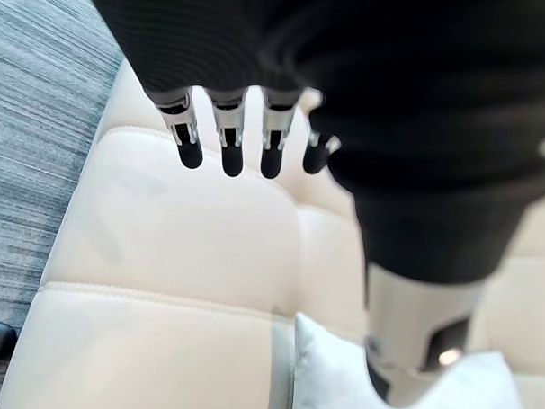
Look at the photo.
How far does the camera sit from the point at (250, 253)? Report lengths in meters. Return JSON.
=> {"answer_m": 0.326}
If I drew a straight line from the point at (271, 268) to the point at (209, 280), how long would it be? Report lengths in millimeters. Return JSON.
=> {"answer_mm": 81}
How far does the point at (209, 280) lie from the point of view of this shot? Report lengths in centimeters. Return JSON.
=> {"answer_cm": 29.0}
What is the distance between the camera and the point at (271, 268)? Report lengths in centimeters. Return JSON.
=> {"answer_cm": 34.0}
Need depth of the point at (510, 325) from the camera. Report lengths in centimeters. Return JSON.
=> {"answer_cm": 47.1}
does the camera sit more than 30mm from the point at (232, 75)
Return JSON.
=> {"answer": true}
